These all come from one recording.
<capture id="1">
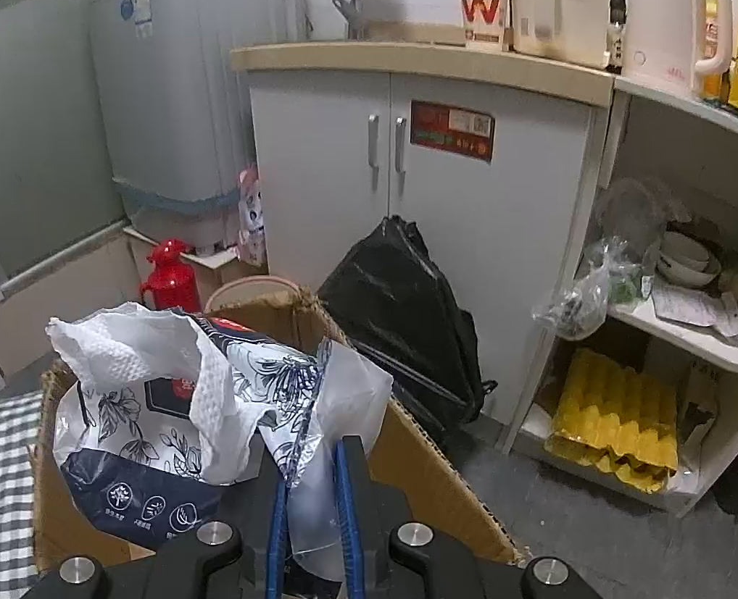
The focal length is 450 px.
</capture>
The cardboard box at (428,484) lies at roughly 9.8 in from the camera.
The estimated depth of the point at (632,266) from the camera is 25.7 in.
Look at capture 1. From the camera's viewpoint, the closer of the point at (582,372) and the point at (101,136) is the point at (582,372).
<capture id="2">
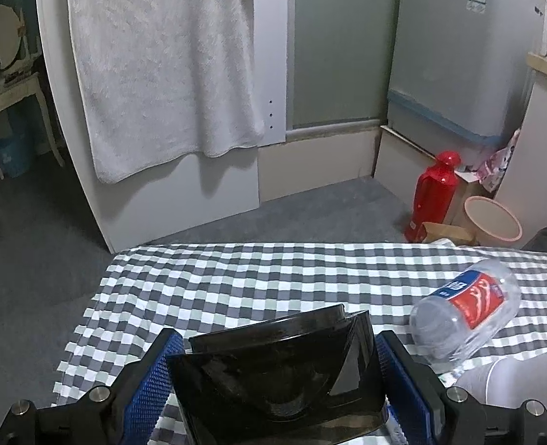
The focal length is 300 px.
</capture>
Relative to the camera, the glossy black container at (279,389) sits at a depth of 3.5 in.
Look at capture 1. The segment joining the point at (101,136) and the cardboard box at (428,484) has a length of 54.0 in.
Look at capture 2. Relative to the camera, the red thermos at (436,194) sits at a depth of 35.3 in.
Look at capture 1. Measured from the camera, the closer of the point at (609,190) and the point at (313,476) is the point at (313,476).
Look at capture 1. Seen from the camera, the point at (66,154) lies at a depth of 41.7 in.
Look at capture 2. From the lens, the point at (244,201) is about 46.0 in away.
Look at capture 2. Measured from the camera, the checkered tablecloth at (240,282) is 10.3 in away.
